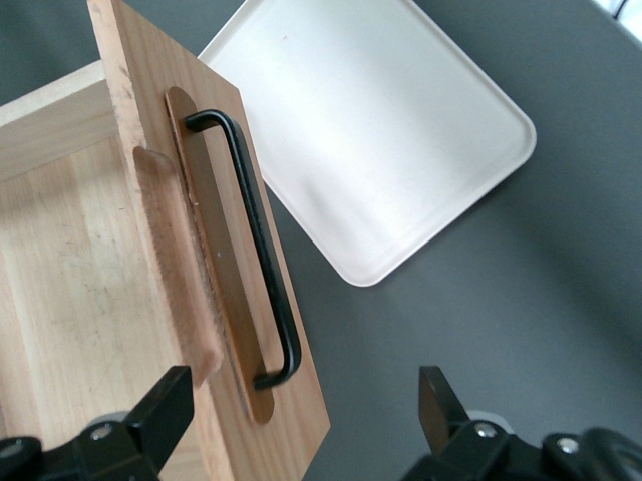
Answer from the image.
handle (x, y): column 257, row 242
the spot at column 51, row 94 depth from viewpoint: 25.5 cm
lens-to-spot at column 46, row 151 distance: 31.8 cm
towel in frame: false
